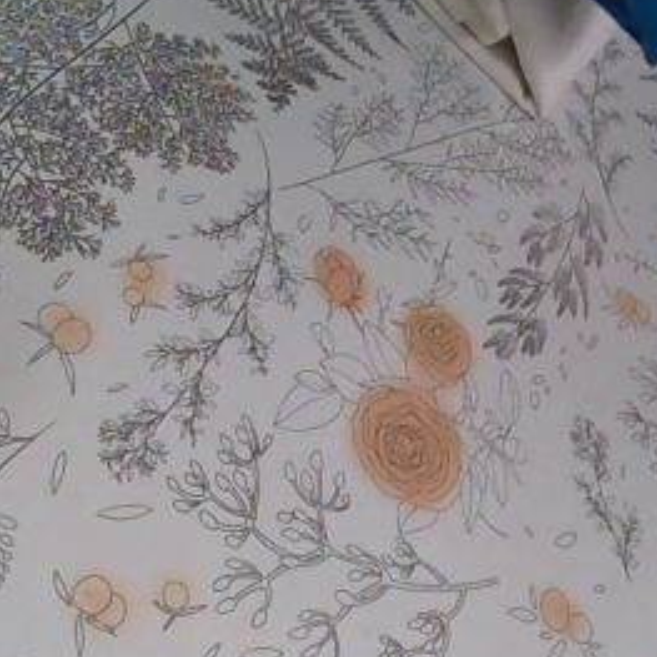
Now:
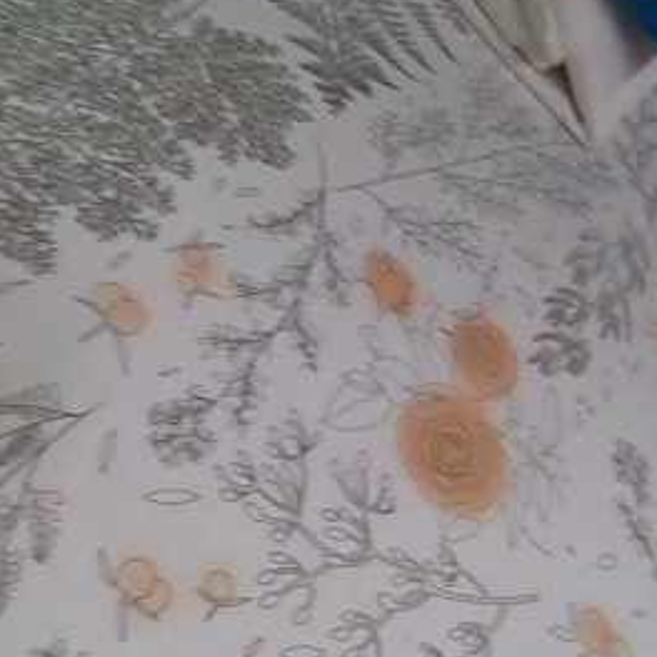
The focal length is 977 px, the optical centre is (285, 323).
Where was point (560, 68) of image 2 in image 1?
[507, 42]
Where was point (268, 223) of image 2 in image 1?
[214, 229]
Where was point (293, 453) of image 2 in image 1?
[246, 458]
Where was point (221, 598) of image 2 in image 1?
[177, 607]
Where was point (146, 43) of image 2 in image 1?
[82, 55]
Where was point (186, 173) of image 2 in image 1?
[127, 185]
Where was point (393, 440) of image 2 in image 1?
[347, 437]
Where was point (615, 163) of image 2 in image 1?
[570, 136]
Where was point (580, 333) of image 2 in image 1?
[536, 312]
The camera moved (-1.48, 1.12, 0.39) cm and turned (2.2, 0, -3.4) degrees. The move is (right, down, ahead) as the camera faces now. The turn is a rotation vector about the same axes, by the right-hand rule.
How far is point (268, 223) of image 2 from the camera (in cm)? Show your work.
Match in image 1: (214, 229)
Lens distortion: small
Without the rotation = (214, 229) rotated by (-2.2, 0, 3.4) degrees = (219, 263)
Parallax in x = 219 - 268 = -49 px
Pixels from centre = 219 - 285 = -66 px
Depth = (focal length · move right - pixels from centre · move ahead) / parallax = (977 · (-1.48) - (-66) · 0.39) / (-49) = (-1445.96 - (-25.74)) / (-49) = -1420.22 / (-49) = 29.0 cm
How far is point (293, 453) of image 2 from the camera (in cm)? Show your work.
Match in image 1: (246, 458)
Lens distortion: small
Without the rotation = (246, 458) rotated by (-2.2, 0, 3.4) degrees = (237, 494)
Parallax in x = 237 - 293 = -56 px
Pixels from centre = 237 - 285 = -48 px
Depth = (focal length · move right - pixels from centre · move ahead) / parallax = (977 · (-1.48) - (-48) · 0.39) / (-56) = (-1445.96 - (-18.72)) / (-56) = -1427.24 / (-56) = 25.5 cm
